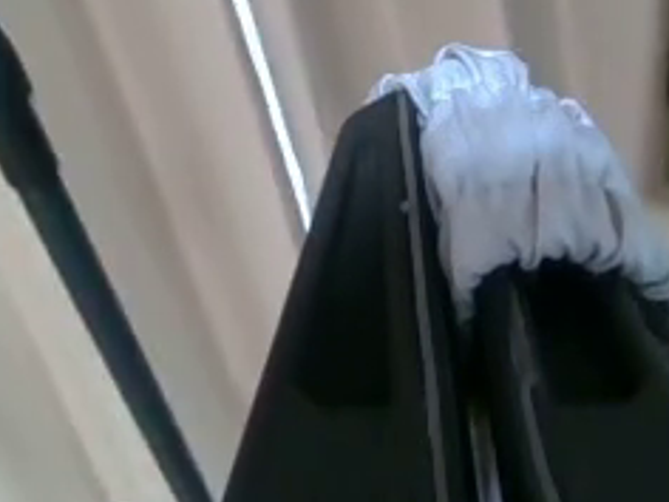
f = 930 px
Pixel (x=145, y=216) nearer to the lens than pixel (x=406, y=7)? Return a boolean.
false
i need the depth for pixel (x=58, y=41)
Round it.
60 centimeters
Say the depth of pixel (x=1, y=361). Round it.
79 centimeters
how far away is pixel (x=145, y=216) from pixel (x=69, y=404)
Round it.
22 centimeters
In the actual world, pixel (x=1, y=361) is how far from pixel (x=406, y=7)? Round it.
45 centimeters
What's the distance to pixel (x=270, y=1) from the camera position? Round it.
59 centimeters
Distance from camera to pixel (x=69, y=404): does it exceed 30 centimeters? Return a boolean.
true
